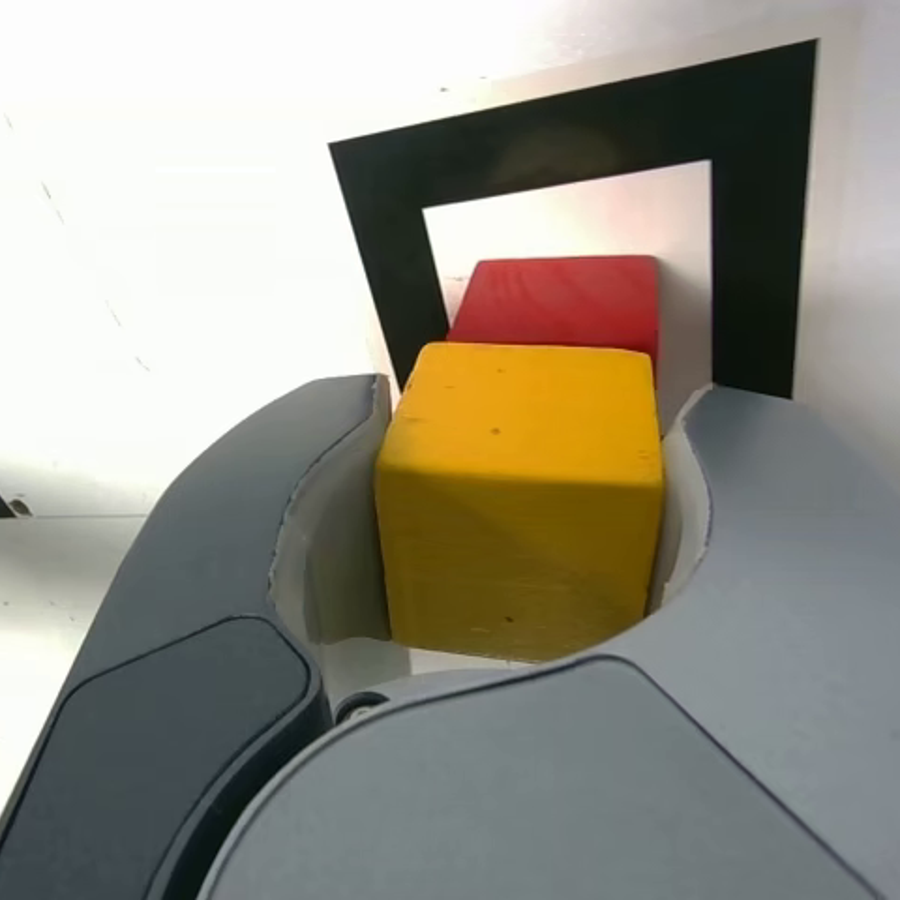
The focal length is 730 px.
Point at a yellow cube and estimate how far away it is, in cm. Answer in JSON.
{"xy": [518, 469], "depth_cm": 9.9}
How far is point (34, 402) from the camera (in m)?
0.240
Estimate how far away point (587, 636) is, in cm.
10.9
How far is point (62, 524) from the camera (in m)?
0.279
